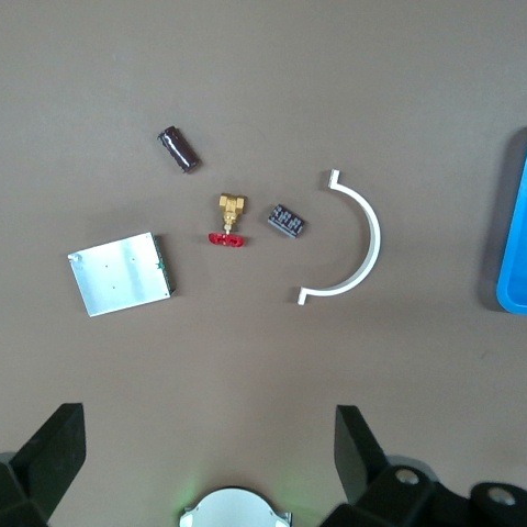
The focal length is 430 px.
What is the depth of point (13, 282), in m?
0.669
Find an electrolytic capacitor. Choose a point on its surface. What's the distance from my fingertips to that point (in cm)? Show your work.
Where the fingertips would meet: pixel (209, 428), depth ~ 16.4 cm
Electrolytic capacitor: pixel (172, 139), depth ~ 58.6 cm
Forward = object depth - fingertip depth = 58.6 - 16.4 = 42.2 cm
Right of the fingertips ~ -7.7 cm
Down from the fingertips ~ -23.9 cm
Straight-line distance = sqrt(forward**2 + right**2 + down**2) = sqrt(42.2**2 + (-7.7)**2 + (-23.9)**2) = 49.1 cm
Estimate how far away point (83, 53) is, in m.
0.591
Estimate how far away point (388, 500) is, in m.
0.096
